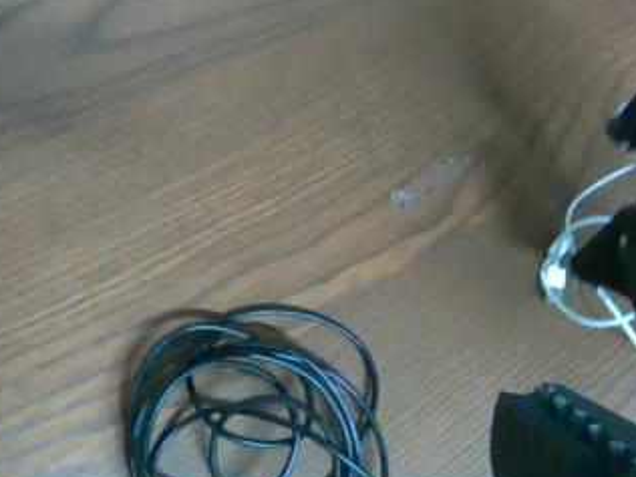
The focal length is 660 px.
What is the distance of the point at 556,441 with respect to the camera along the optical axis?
9.2 centimetres

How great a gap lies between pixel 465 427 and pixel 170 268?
224 mm

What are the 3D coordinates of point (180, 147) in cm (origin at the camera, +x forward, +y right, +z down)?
(43.4, -9.4, -6.1)

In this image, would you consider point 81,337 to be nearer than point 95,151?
Yes

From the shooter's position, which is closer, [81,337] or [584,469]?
[584,469]

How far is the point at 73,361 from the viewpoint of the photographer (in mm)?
373

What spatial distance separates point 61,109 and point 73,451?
213mm

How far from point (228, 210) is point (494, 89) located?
0.255m

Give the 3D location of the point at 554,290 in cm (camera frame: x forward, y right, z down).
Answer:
(52.5, 17.1, 3.7)

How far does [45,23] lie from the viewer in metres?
0.416

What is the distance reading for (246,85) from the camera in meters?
0.467

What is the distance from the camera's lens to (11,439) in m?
0.350

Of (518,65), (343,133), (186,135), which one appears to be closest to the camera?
(186,135)

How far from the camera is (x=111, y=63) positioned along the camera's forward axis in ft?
1.406

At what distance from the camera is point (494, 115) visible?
0.550m

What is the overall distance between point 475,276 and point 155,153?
246 millimetres

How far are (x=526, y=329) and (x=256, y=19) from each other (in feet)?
0.984

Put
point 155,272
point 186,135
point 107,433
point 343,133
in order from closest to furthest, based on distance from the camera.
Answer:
point 107,433 → point 155,272 → point 186,135 → point 343,133

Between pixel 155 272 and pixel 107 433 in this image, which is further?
pixel 155 272

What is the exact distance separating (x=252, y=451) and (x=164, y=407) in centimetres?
6.1

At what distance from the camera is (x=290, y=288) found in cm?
44.1

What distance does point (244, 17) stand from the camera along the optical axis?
48.1cm

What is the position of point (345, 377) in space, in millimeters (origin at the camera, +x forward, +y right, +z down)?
(442, 15, 89)
